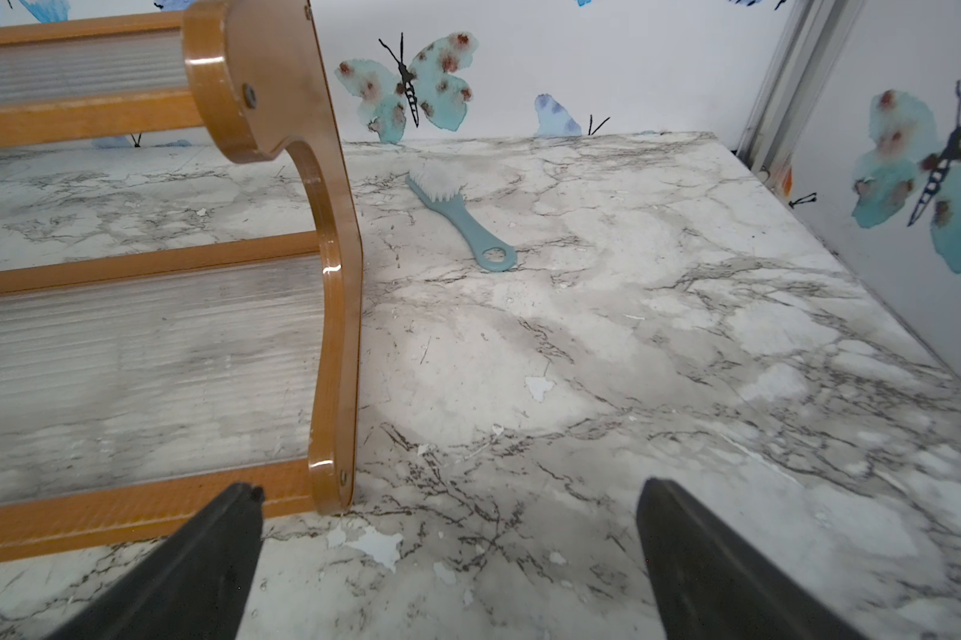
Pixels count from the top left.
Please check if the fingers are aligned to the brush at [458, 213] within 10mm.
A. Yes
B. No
B.
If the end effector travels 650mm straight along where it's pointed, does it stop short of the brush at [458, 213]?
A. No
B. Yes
A.
